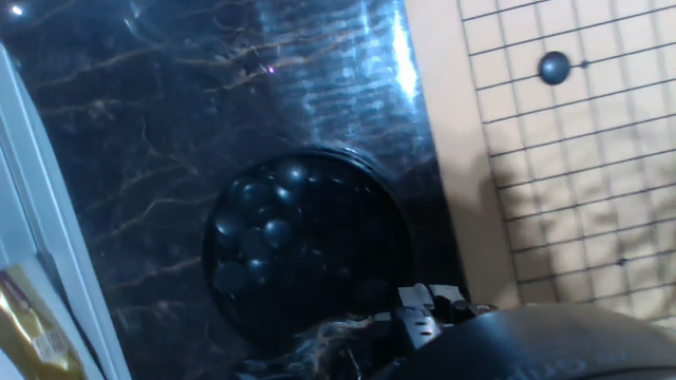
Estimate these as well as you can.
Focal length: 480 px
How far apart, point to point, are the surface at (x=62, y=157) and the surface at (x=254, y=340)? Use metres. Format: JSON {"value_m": 0.188}
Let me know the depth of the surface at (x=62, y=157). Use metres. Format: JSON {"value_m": 0.337}
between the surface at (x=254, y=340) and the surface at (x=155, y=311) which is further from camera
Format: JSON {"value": "surface at (x=155, y=311)"}
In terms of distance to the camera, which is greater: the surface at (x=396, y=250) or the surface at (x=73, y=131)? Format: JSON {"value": "surface at (x=73, y=131)"}
